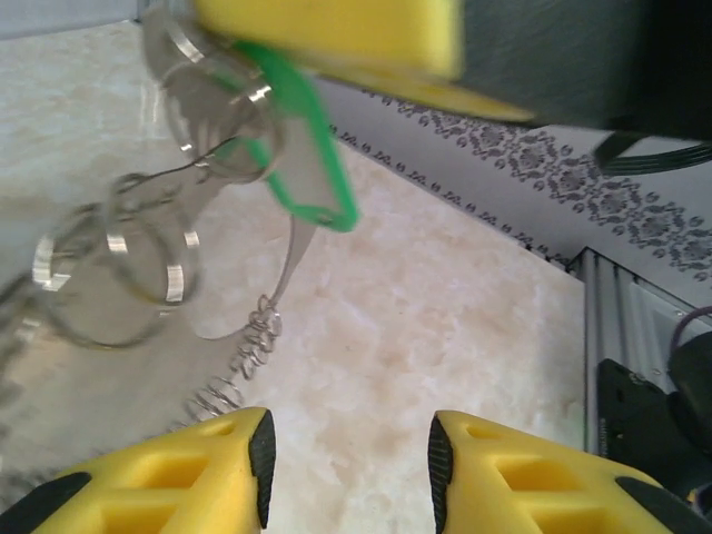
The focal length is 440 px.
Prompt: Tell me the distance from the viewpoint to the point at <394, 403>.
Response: 325 mm

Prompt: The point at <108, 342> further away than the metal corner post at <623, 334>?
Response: No

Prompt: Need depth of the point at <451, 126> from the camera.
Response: 591 mm

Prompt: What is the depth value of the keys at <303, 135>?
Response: 75 mm

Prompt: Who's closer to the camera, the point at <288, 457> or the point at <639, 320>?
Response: The point at <288, 457>

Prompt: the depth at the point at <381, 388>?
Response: 330 mm

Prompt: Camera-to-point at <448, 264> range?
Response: 469 mm

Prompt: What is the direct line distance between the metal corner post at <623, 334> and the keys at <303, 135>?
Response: 532 mm

